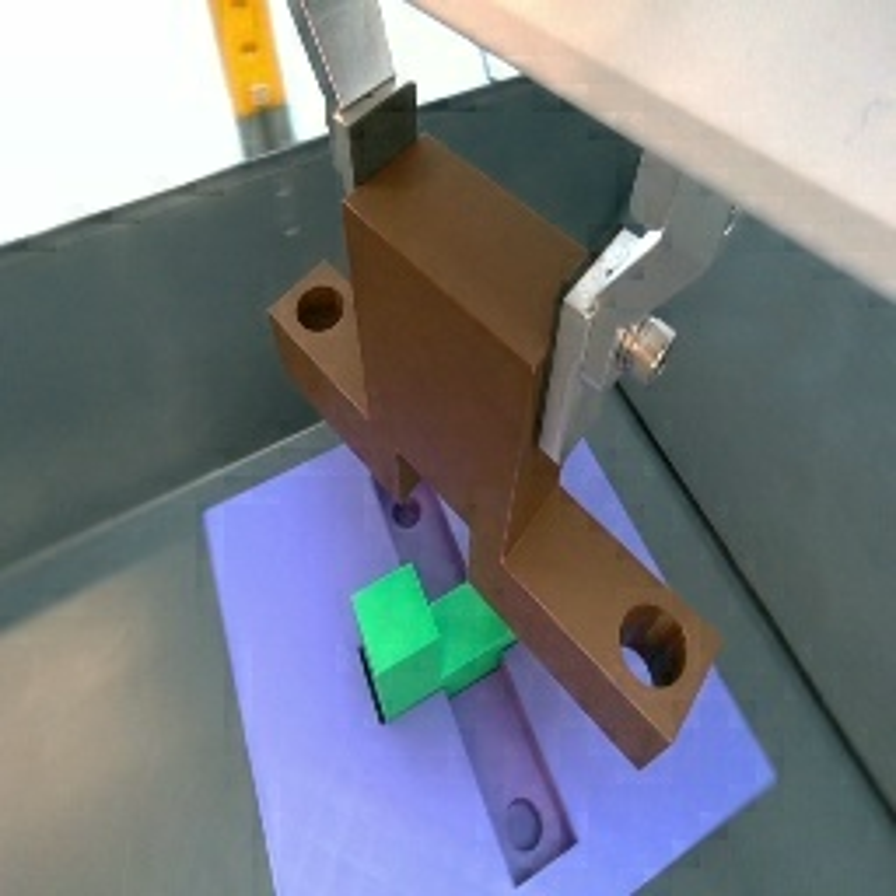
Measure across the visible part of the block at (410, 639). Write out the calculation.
Actual size ≈ 3.2 cm
Edge pixels: (364, 651), (439, 632)
Apparent size = √((439 - 364)² + (651 - 632)²) = 77 px
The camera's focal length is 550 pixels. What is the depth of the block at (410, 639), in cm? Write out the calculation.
Distance from the camera = focal length · actual size / apparent size = 550 · 3.2 / 77 = 22.9 cm
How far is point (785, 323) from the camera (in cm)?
34.9
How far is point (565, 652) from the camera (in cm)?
16.4
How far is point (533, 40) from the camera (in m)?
0.078
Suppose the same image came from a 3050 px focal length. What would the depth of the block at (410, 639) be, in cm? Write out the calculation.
Distance from the camera = focal length · actual size / apparent size = 3050 · 3.2 / 77 = 126.8 cm
